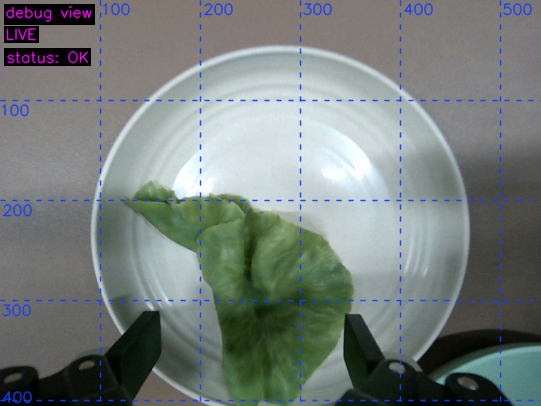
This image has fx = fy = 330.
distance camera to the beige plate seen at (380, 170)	19 centimetres
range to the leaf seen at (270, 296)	18 centimetres
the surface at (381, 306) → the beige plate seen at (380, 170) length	8 centimetres
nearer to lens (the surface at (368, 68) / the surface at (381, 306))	The surface at (368, 68)
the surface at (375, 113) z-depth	18 centimetres
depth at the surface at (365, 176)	19 centimetres
